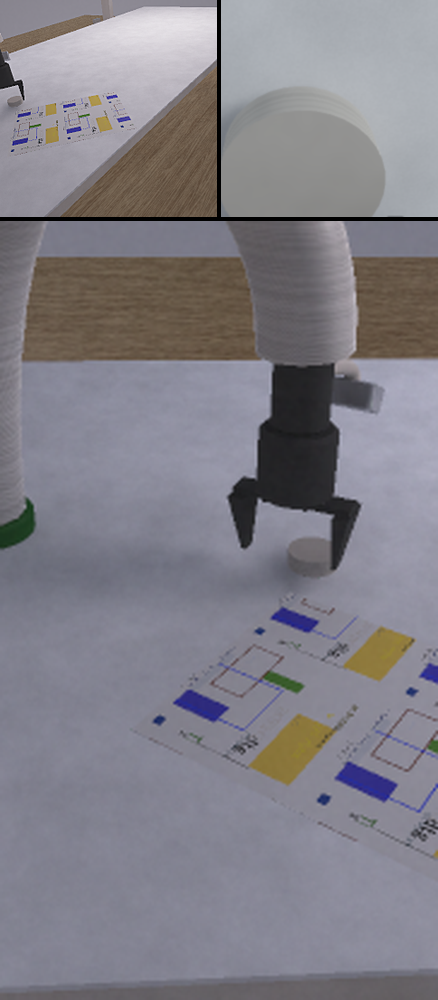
How far into the scene is the cap at (301, 168), counting from the camera (millimetres)? -> 120 millimetres.
How far into the scene is point (425, 147), counting from the camera (millimetres)? -> 138 millimetres.
How far into the scene is point (397, 174), counting from the camera (millimetres)? -> 142 millimetres.
How far into the scene is point (393, 124), counting from the camera (millimetres)? -> 134 millimetres.
How far into the scene is point (378, 120), counting from the camera (millimetres)? -> 132 millimetres.
Can you estimate how far the cap at (301, 168) is from point (425, 147) (millimetres)? -> 40 millimetres.
Point (393, 124) is how far from point (378, 120) (millimetres)? -> 4 millimetres.
